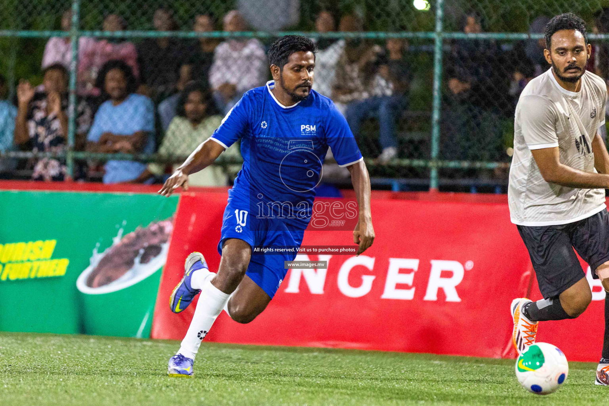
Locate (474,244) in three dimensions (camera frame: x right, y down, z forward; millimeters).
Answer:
(1417, 341, 13047)

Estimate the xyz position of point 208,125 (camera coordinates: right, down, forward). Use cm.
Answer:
(-97, -78, 1577)

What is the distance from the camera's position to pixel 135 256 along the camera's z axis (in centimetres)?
1379

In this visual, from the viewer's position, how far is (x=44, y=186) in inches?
601

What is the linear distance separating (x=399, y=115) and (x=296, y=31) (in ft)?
5.41

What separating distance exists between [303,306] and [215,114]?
133 inches

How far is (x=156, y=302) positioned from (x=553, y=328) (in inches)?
135

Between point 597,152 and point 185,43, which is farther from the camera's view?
point 185,43

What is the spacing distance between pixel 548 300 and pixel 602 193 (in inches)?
30.9

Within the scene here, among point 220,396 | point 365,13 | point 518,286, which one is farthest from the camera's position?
point 365,13

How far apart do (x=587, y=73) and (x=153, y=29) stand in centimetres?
798

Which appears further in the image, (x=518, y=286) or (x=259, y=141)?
(x=518, y=286)

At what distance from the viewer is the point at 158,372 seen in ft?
32.5

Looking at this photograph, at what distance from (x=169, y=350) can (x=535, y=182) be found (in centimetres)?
372

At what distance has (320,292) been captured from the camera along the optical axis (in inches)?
520

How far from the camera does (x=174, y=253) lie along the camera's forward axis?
1365 cm

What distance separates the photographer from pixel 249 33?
1471cm

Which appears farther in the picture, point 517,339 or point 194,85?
point 194,85

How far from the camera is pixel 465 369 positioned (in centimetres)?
1154

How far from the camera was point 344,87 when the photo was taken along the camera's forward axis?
1545 centimetres

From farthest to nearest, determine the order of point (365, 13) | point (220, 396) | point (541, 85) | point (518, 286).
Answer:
1. point (365, 13)
2. point (518, 286)
3. point (541, 85)
4. point (220, 396)

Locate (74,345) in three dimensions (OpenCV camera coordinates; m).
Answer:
(-1.81, 1.13, 12.38)

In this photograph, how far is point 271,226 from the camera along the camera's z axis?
10.3 meters
